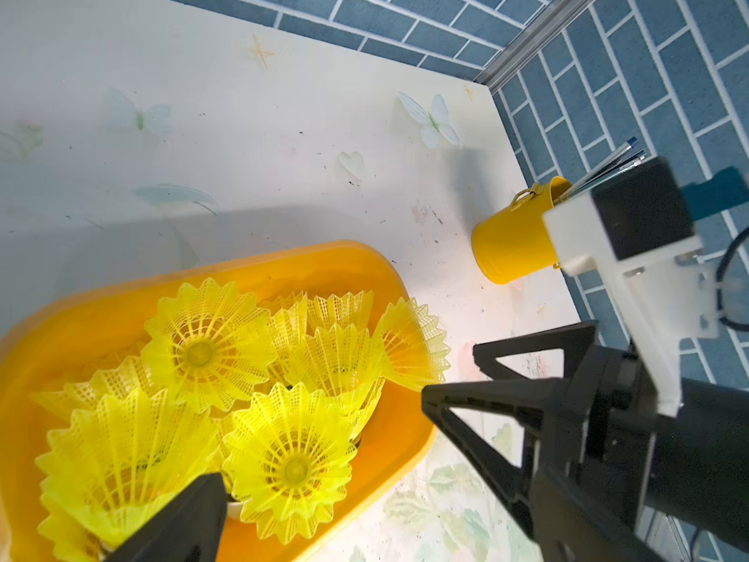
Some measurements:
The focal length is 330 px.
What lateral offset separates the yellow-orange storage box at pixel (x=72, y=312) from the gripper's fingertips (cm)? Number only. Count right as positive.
-14.5
